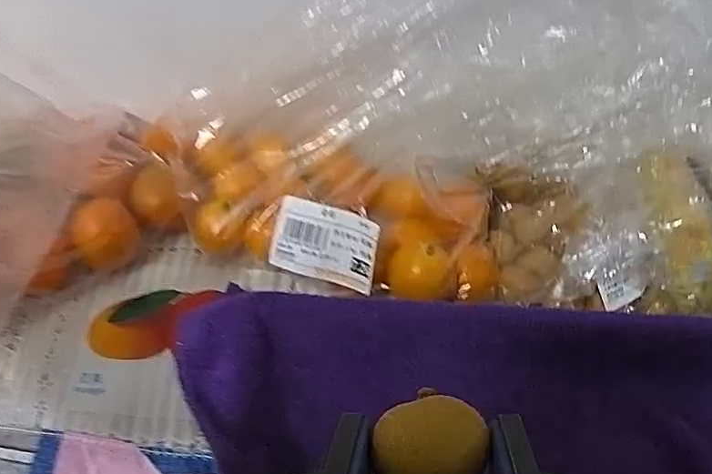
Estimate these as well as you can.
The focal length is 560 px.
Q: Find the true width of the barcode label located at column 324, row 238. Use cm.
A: 3.7 cm wide.
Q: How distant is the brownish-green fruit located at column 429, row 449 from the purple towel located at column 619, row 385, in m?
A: Looks like 0.189 m.
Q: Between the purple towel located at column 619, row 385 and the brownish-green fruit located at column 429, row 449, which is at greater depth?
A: The purple towel lies farther out.
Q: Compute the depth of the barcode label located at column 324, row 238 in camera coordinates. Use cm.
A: The camera is 27.3 cm from the barcode label located at column 324, row 238.
